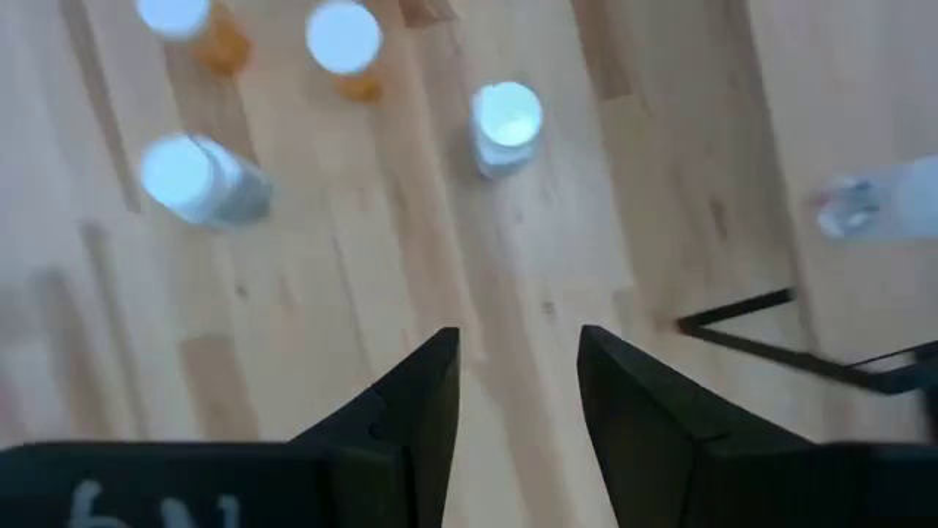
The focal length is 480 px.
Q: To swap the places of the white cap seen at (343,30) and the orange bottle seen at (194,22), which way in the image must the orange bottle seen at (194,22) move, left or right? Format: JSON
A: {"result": "right"}
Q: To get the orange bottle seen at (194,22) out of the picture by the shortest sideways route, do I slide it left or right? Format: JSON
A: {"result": "left"}
